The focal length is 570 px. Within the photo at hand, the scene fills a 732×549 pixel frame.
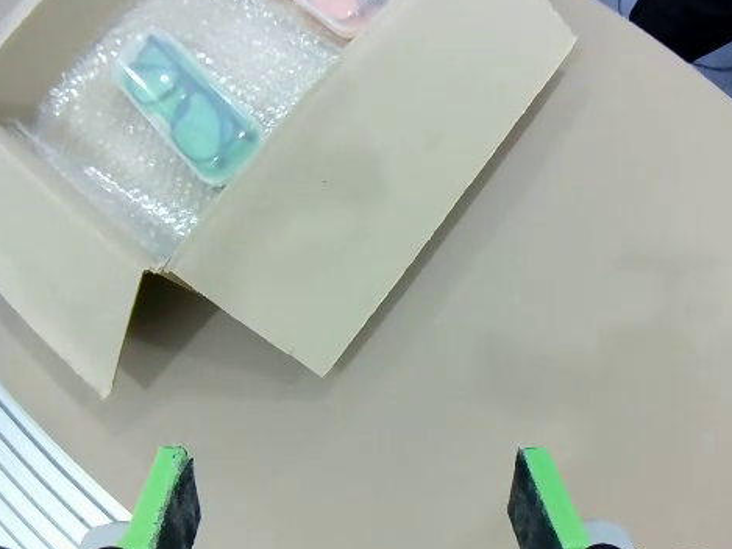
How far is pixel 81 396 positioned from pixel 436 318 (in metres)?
0.283

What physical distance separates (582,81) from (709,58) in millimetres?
1438

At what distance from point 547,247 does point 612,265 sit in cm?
5.4

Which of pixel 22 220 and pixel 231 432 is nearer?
pixel 22 220

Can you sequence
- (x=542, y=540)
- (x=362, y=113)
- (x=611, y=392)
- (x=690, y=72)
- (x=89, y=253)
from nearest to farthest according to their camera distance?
(x=542, y=540) → (x=89, y=253) → (x=362, y=113) → (x=611, y=392) → (x=690, y=72)

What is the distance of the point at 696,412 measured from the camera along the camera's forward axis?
37.8cm

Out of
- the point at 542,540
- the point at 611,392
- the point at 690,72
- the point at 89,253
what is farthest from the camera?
the point at 690,72

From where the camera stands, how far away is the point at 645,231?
1.347 ft

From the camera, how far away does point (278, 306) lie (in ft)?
1.152

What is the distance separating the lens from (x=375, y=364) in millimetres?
397

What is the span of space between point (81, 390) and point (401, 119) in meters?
0.317

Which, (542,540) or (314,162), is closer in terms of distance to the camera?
(542,540)

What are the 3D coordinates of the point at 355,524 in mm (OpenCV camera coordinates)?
(-9, 176, 373)

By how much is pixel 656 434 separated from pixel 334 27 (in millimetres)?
407

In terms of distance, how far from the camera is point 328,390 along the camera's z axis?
39.4 cm

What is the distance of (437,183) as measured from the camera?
384mm

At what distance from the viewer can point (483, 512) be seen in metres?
0.371

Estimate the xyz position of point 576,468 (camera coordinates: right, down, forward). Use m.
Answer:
(0.152, 0.140, 0.374)

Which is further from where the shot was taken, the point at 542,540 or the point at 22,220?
the point at 22,220

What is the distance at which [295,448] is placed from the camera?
0.387m

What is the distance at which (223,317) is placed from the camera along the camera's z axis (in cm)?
40.9

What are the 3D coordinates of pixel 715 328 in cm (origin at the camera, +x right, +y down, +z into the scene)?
(27.9, 3.9, 39.2)

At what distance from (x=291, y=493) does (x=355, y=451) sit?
0.056 m
